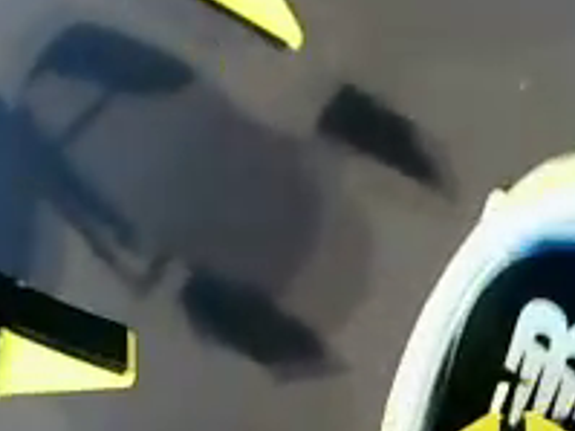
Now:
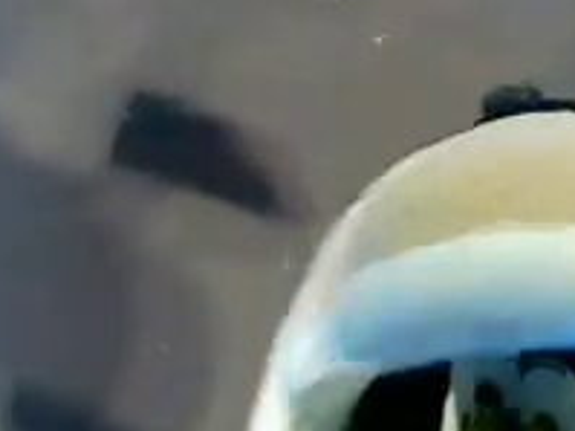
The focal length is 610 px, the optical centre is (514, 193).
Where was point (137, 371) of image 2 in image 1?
[305, 276]
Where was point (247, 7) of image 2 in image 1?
[430, 43]
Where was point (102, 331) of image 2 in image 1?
[283, 244]
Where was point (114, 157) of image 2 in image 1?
[316, 127]
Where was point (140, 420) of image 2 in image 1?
[298, 310]
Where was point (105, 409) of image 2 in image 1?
[271, 299]
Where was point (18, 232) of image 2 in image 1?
[223, 164]
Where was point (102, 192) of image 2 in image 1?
[302, 149]
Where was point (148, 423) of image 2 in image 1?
[305, 313]
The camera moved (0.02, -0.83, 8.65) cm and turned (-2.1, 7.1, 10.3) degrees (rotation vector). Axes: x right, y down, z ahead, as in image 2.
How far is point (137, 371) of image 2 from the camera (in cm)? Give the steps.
Same point in image 1: (305, 276)
Lens distortion: too large to triangulate
Depth ≈ 15.1 cm
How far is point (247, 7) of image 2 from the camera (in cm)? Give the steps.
Same point in image 1: (430, 43)
Lens distortion: too large to triangulate
Depth ≈ 16.7 cm
